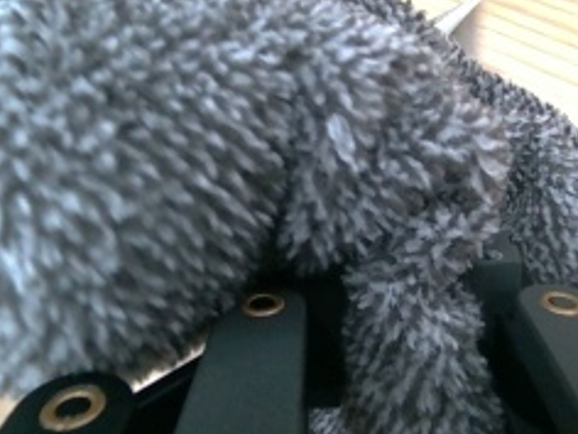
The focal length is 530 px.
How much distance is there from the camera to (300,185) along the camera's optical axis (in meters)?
0.074

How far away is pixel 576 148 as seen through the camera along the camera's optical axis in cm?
9.0

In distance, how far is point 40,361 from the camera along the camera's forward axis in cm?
7.2

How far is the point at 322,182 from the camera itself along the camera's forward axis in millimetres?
74

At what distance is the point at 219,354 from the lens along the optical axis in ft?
0.213

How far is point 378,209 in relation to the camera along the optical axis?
0.249 ft

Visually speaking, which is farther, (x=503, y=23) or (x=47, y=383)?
(x=503, y=23)

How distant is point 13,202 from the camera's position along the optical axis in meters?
0.067

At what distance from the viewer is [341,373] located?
76mm

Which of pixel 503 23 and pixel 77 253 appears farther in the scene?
pixel 503 23

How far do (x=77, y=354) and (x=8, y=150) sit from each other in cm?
2.7

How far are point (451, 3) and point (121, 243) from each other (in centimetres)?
10.3

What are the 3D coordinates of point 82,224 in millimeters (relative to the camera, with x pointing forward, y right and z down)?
(67, -25, 1)

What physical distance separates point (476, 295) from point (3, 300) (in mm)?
63

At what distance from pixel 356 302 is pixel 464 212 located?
0.068ft

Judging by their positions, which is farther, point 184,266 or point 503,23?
point 503,23

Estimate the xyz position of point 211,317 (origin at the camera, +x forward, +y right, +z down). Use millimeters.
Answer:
(76, -11, 14)
